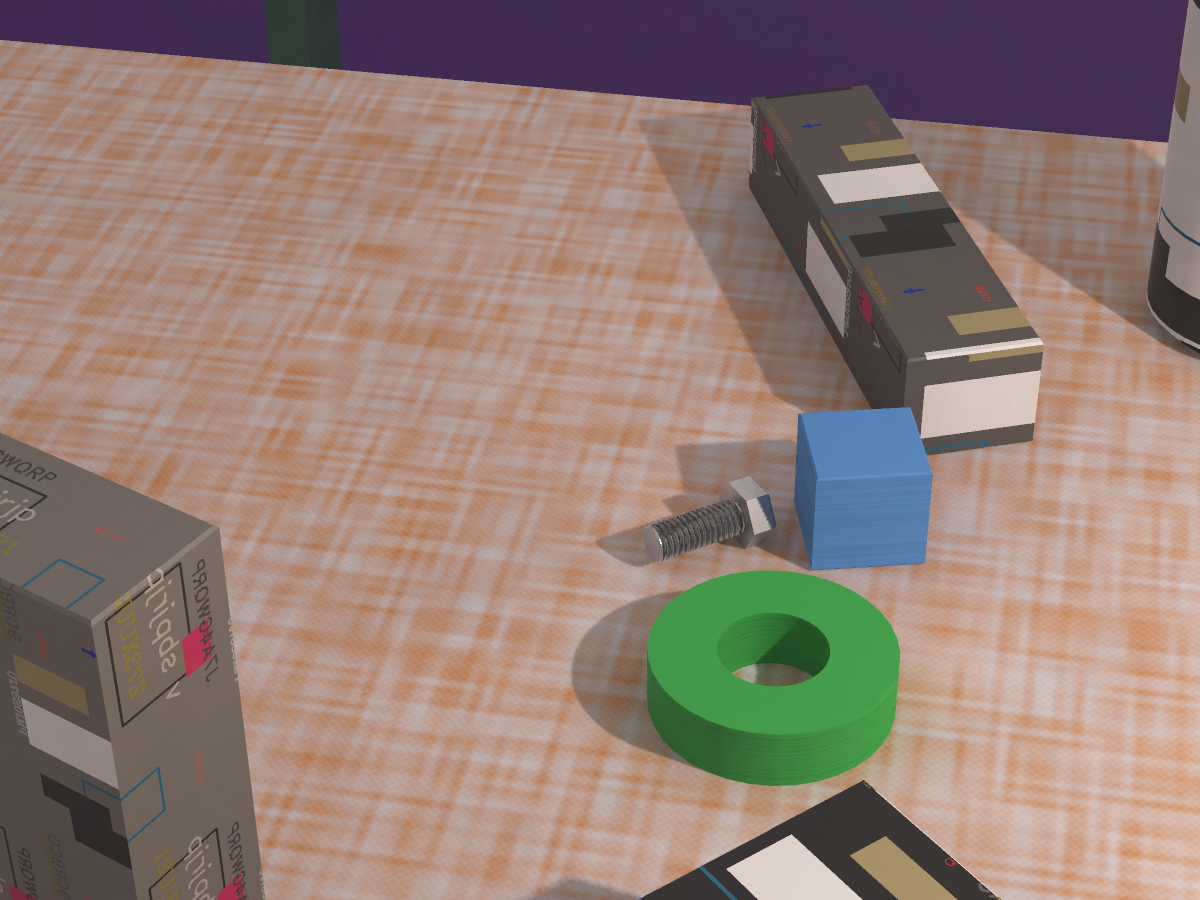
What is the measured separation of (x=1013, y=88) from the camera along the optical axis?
2506mm

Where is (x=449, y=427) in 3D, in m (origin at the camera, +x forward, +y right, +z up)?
(0.811, -0.050, 0.007)

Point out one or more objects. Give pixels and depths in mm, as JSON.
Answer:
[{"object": "bolt", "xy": [715, 522], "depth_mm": 747}]

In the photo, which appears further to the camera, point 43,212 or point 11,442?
point 43,212

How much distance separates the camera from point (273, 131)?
0.980m

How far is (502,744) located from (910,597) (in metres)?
0.137

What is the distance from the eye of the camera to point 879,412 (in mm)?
755

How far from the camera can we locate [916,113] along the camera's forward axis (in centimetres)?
246.3

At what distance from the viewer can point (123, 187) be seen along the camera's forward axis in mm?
944

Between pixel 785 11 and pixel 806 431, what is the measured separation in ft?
6.467

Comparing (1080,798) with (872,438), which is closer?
(1080,798)

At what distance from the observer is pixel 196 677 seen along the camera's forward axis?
0.515 meters

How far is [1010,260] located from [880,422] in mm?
169

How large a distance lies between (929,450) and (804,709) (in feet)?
0.502

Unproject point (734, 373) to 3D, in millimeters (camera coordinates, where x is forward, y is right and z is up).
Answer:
(836, 46, 26)

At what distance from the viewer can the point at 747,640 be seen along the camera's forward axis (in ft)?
2.317

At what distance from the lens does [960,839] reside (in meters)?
0.654
